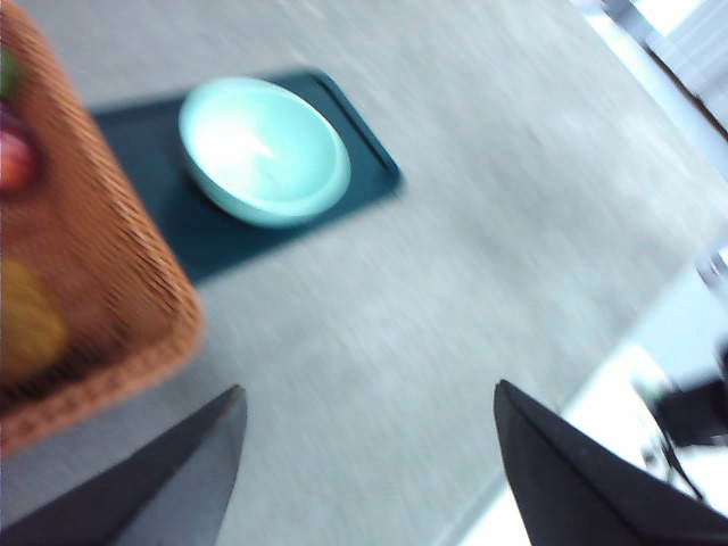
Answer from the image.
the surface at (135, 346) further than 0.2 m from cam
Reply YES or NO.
YES
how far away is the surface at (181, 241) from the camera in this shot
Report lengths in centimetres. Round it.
38 cm
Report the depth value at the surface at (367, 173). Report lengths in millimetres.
498 mm
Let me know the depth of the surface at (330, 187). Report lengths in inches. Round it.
16 in
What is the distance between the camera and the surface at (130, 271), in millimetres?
312 mm
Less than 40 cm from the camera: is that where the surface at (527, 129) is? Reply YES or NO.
NO
